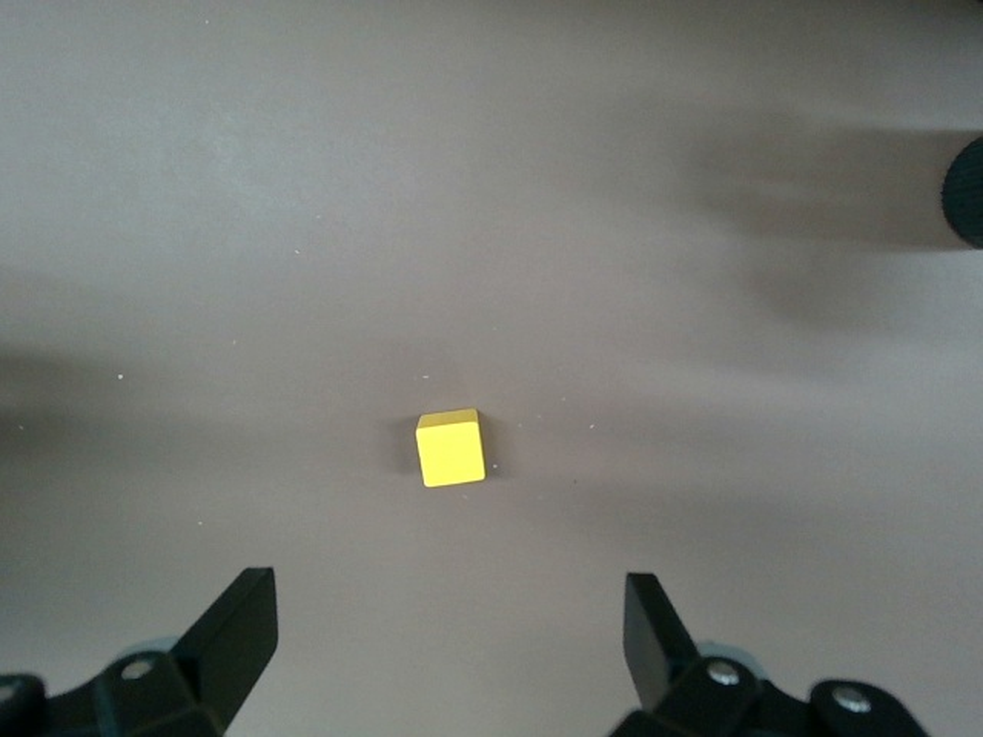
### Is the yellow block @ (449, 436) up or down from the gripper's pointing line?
Down

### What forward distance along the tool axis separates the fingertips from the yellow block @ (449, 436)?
307 mm

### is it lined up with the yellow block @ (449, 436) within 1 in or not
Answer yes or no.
No

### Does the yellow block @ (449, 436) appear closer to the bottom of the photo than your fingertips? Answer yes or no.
No

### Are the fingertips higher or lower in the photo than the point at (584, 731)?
Higher

